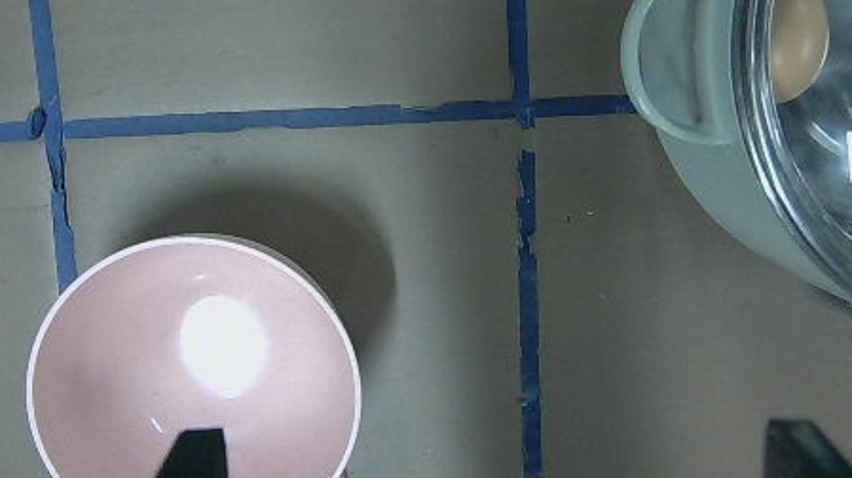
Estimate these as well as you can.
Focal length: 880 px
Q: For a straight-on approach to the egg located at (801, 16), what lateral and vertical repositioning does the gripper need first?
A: 14.9 centimeters to the right and 8.2 centimeters up, then it's aligned.
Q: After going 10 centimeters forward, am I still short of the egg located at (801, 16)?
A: yes
